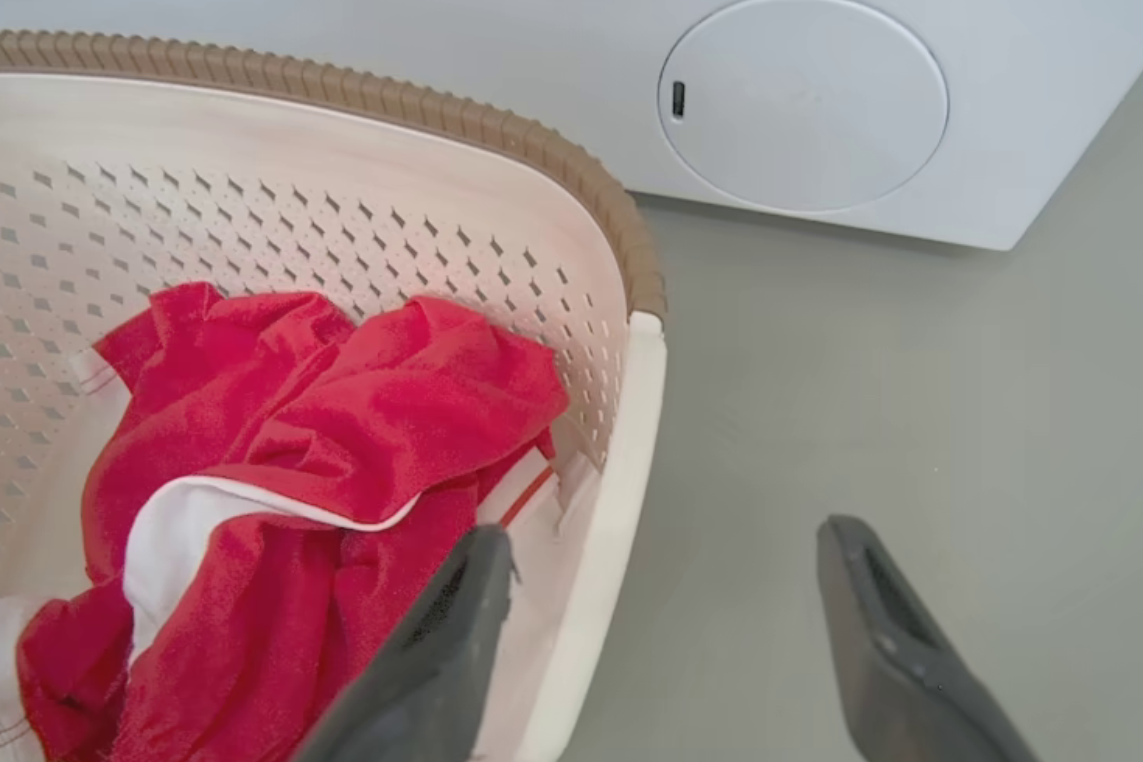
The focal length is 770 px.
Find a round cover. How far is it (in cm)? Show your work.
Position in the image: (803, 100)
Edge pixels: (660, 102), (947, 102)
Size in pixels = 947 - 660 = 287 px
Actual size ≈ 10.5 cm
Distance = focal length * actual size / size in pixels = 770 * 10.5 / 287 = 28.2 cm
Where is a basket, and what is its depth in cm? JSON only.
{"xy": [279, 70], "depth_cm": 22.6}
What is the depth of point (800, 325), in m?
0.385
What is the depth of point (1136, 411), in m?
0.372
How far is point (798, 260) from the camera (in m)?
0.394
